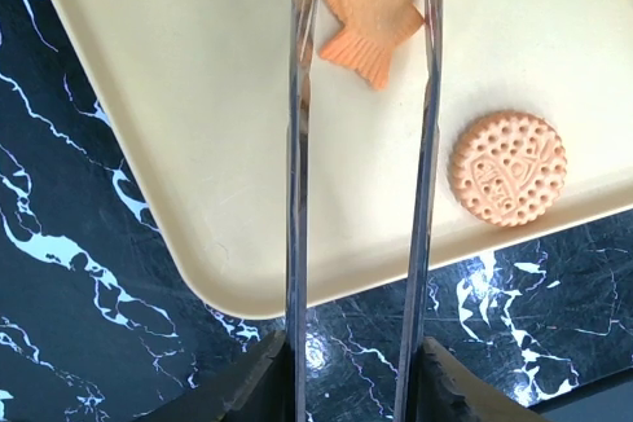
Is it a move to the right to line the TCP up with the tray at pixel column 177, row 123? No
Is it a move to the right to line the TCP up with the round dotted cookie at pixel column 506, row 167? Yes
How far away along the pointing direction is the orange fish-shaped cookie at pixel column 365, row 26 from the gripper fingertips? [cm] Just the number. 11.7
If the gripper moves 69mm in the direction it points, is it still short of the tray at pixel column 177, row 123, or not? Yes
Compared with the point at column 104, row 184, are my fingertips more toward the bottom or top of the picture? Bottom
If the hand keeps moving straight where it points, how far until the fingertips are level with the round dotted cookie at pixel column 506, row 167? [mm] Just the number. 91
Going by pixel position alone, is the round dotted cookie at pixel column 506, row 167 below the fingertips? No
